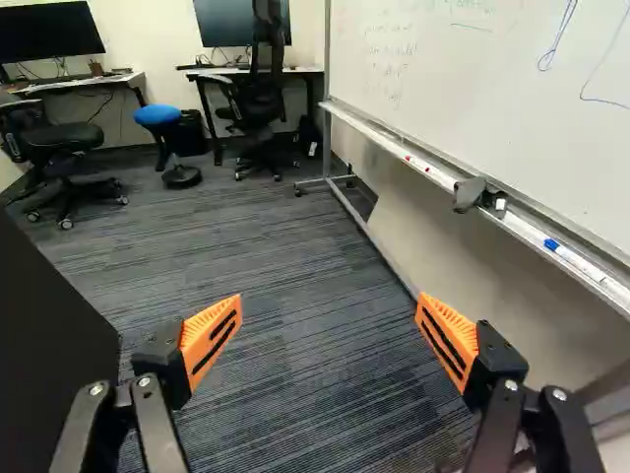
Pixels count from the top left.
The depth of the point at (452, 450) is 29.5 inches.
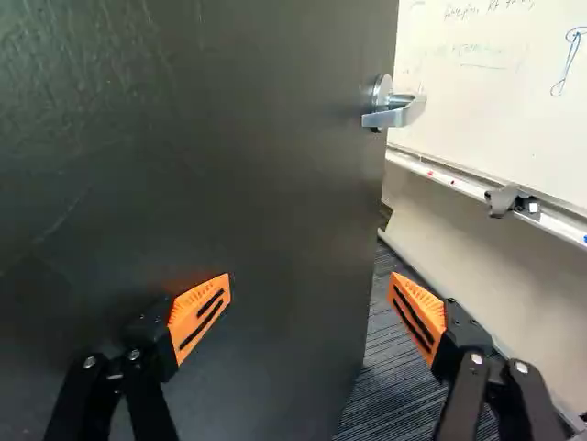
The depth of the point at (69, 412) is 3.1 inches.
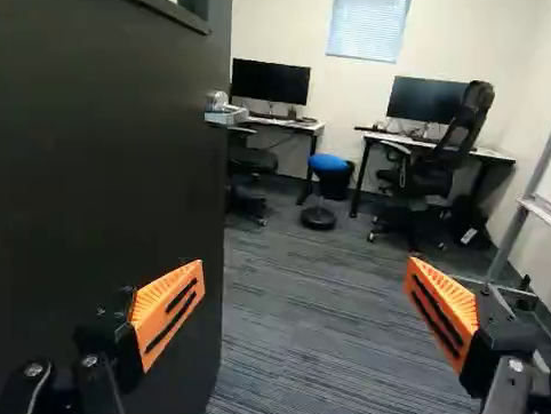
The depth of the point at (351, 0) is 98.6 inches.
